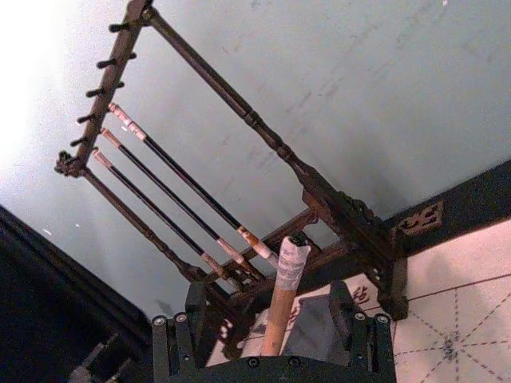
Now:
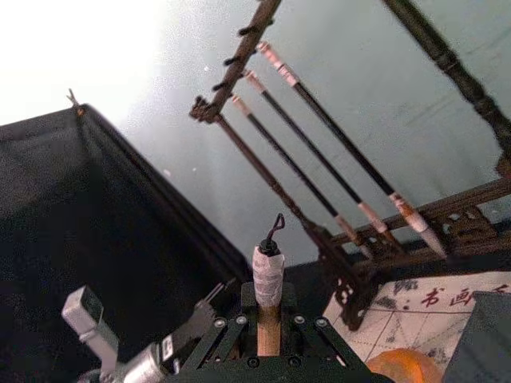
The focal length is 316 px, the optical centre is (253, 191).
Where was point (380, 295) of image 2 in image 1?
[257, 324]
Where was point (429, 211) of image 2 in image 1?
[271, 239]
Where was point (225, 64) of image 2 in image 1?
[79, 121]
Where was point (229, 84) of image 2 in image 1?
[90, 139]
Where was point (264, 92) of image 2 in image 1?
[121, 145]
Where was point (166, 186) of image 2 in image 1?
[45, 247]
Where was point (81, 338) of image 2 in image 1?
out of view
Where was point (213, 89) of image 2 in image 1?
[71, 145]
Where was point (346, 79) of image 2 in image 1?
[203, 131]
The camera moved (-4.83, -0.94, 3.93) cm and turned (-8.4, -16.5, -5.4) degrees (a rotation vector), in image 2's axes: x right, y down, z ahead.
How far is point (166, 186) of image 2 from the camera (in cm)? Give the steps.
In image 1: (45, 247)
Lens distortion: small
Without the rotation = (45, 247) rotated by (8.4, 16.5, 5.4) degrees = (157, 183)
Shift in x = 157 - 166 = -9 px, too small to triangulate
Estimated depth: about 105.1 cm
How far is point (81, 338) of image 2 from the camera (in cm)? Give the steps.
In image 1: out of view, so can't triangulate
Estimated depth: about 38.3 cm
